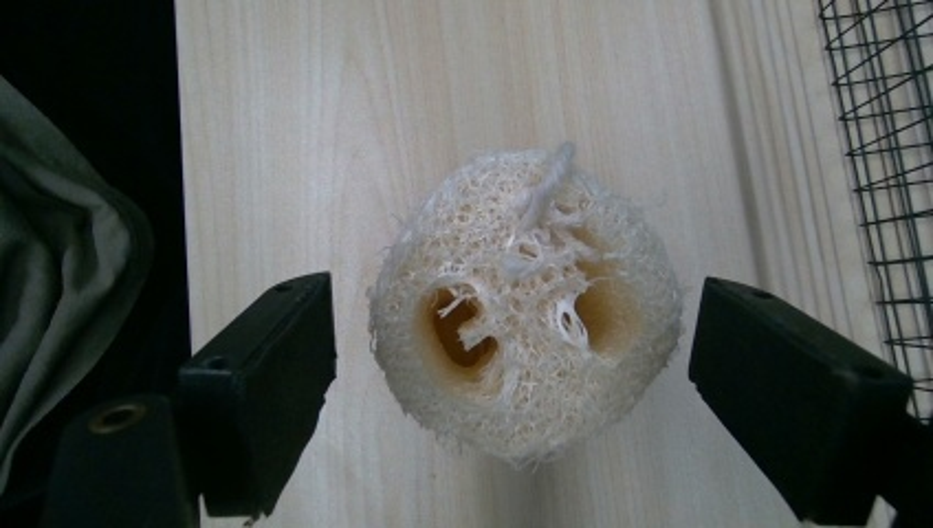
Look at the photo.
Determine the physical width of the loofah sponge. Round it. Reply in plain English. Around 2 inches, I'd say.
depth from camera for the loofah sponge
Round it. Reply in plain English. Maybe 4 inches.
